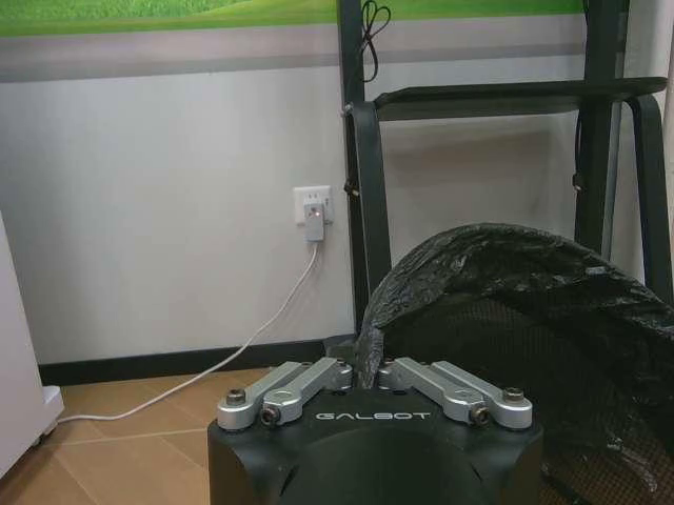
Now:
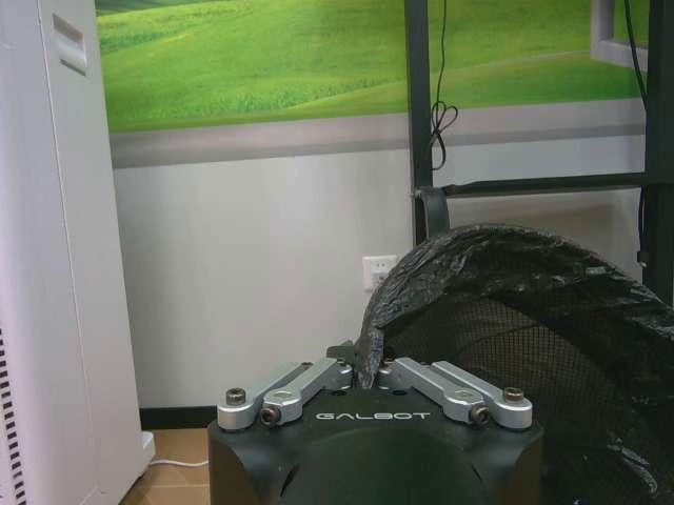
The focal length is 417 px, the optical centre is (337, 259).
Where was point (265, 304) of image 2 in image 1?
[187, 243]
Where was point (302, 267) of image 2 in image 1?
[227, 200]
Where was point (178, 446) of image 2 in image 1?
[95, 400]
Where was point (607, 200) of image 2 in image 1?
[545, 125]
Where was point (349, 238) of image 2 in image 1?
[277, 167]
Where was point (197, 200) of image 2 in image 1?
[98, 124]
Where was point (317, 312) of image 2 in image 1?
[246, 250]
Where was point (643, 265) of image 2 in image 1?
[578, 188]
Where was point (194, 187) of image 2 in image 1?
[93, 108]
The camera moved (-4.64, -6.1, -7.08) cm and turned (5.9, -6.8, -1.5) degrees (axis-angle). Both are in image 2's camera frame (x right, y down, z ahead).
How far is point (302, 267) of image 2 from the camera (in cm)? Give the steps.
Same point in image 1: (227, 200)
Lens distortion: small
Without the rotation = (227, 200) rotated by (-5.9, 6.8, 1.5) degrees = (280, 242)
Shift in y = 242 - 267 = -25 px
Pixels from centre = 242 - 259 = -17 px
Depth = (focal length × move down - pixels from centre × move ahead) / shift = (417 × (-6.1) - (-17) × (-7.08)) / (-25) = (-2543.7 - 120.36) / (-25) = -2664.06 / (-25) = 106.6 cm
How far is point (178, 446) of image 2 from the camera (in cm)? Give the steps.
Same point in image 1: (95, 400)
Lens distortion: small
Without the rotation = (95, 400) rotated by (-5.9, 6.8, 1.5) degrees = (145, 434)
Shift in x = 145 - 178 = -33 px
Pixels from centre = 145 - 337 = -192 px
Depth = (focal length × move right - pixels from centre × move ahead) / shift = (417 × (-4.64) - (-192) × (-7.08)) / (-33) = (-1934.88 - 1359.36) / (-33) = -3294.24 / (-33) = 99.8 cm
